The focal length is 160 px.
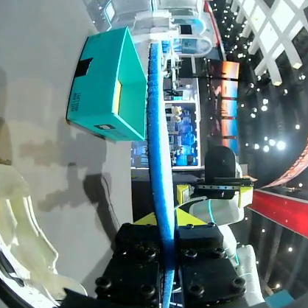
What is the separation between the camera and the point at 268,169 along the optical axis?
4277 millimetres

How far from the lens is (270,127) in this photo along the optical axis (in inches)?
167.56

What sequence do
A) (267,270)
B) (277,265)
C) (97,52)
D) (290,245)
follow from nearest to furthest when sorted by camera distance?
(97,52)
(290,245)
(277,265)
(267,270)

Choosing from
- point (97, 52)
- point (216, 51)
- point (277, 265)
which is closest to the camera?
point (97, 52)

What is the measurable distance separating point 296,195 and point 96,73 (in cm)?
529.7

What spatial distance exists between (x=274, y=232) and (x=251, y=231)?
1.294 metres

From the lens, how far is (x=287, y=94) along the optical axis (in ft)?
10.881

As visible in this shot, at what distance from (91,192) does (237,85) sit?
708.9 cm

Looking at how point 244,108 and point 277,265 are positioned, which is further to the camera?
point 244,108

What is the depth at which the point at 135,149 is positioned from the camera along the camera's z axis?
4.481m

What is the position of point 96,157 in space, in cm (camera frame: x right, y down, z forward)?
(-20.7, 1.2, 53.8)

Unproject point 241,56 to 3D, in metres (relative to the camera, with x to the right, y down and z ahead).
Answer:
(3.818, -4.544, 5.286)

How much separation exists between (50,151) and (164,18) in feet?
19.397

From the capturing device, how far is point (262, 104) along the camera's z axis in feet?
14.968

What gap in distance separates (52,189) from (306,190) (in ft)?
16.865

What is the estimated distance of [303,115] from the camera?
2.742 metres

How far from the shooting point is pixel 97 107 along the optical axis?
346mm

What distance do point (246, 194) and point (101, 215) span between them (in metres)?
0.514

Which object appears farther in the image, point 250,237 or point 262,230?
point 250,237

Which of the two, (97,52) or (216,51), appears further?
(216,51)

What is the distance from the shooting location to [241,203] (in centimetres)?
18.4

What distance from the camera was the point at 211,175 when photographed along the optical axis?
30.2 centimetres

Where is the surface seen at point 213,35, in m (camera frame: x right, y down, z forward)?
(2.039, -4.495, 4.314)
